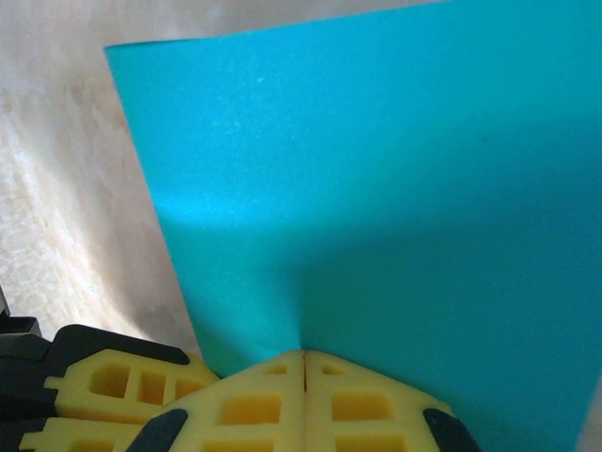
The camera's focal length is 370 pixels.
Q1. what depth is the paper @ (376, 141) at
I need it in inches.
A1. Depth: 2.4 in.

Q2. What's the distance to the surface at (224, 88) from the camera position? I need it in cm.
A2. The camera is 7.6 cm from the surface at (224, 88).

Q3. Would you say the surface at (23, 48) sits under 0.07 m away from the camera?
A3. nope

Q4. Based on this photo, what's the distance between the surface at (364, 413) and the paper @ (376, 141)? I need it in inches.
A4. Around 2.1 in, point to point.

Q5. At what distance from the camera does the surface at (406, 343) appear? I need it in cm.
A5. Close to 7.2 cm.

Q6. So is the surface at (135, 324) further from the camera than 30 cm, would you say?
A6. nope

